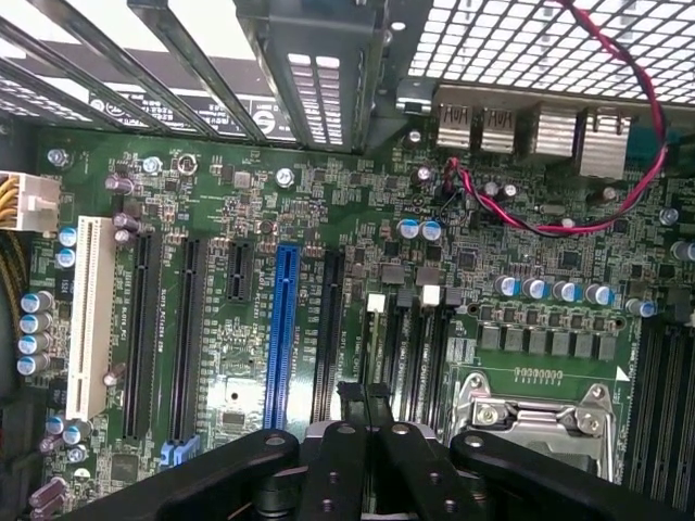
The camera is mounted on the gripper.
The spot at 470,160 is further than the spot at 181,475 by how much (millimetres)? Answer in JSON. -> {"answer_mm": 105}
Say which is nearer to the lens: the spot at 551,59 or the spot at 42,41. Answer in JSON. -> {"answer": "spot at 42,41"}
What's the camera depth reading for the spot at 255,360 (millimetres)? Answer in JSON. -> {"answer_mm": 192}
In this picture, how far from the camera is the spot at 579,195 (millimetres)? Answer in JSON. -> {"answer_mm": 189}
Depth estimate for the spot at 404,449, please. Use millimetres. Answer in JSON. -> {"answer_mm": 97}
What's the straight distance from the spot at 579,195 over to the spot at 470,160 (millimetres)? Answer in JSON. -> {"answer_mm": 52}
